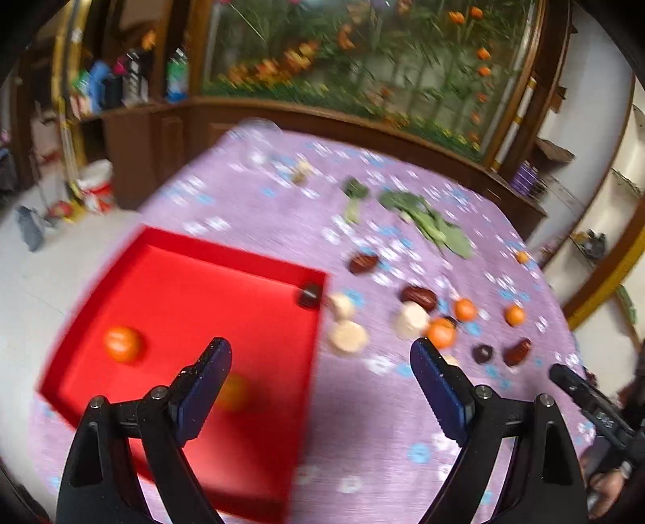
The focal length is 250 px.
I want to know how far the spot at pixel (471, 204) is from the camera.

~60.7 centimetres.

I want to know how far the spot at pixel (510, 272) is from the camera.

~41.7 centimetres.

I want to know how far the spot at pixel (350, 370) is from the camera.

~21.9 centimetres.

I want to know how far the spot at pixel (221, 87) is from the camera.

~99.7 centimetres.

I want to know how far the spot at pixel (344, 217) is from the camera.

~38.4 centimetres.

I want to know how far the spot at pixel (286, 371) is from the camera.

~20.5 centimetres.

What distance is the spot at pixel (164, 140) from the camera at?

~105.1 centimetres.

